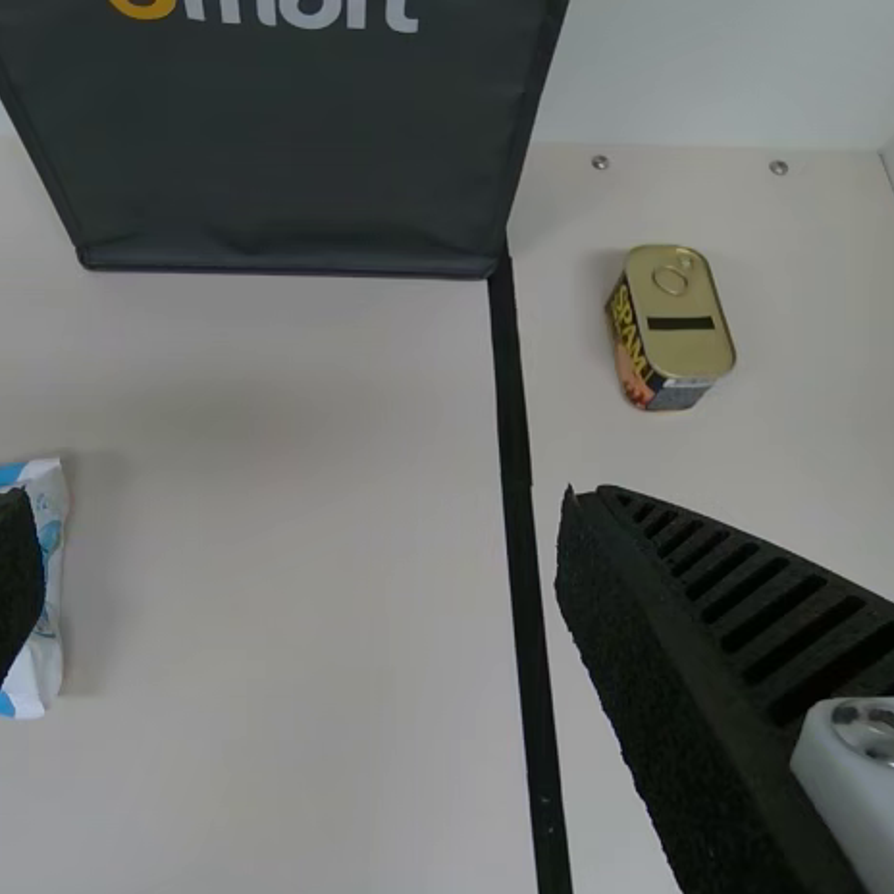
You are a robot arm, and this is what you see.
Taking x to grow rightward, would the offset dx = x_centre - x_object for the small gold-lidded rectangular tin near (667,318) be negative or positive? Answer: Negative.
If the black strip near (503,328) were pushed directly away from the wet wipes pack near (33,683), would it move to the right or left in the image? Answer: Right.
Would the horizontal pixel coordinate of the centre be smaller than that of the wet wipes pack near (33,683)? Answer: No.
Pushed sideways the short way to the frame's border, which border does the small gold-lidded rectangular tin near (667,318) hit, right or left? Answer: Right.
